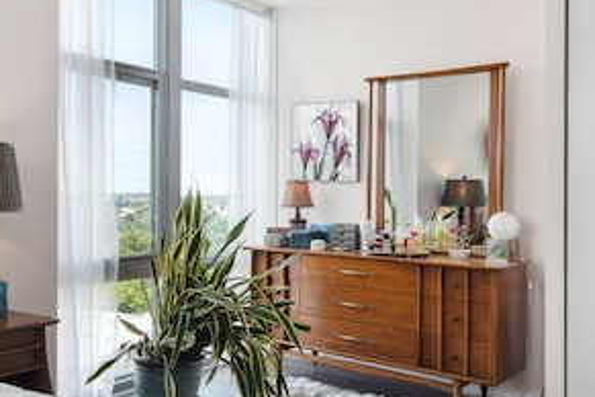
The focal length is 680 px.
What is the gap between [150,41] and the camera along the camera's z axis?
4171 mm

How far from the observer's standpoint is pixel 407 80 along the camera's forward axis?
4357 millimetres

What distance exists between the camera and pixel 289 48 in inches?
196

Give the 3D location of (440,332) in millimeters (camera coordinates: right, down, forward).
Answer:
(749, 708, 3557)

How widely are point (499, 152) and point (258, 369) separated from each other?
202 cm

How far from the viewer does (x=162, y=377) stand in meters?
2.77

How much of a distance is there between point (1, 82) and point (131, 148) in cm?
108

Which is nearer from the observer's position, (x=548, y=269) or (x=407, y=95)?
(x=548, y=269)

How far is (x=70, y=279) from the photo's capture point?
136 inches

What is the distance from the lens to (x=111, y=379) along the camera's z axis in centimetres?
362

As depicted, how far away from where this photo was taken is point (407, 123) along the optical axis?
434cm

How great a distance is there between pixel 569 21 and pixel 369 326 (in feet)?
6.01

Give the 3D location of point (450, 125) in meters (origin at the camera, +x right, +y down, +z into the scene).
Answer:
(0.92, -0.43, 4.17)

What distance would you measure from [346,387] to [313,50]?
2.32 meters

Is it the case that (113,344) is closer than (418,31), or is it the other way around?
(113,344)

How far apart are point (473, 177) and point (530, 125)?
0.42 metres

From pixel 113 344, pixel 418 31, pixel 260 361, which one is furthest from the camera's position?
pixel 418 31

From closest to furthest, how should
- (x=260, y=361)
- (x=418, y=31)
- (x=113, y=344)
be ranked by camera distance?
(x=260, y=361)
(x=113, y=344)
(x=418, y=31)

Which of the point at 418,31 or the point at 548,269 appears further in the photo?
the point at 418,31

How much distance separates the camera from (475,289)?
3.49m

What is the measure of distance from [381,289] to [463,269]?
49 cm

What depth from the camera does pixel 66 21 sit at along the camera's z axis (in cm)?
353

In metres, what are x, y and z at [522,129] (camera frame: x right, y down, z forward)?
(1.27, -0.38, 3.95)
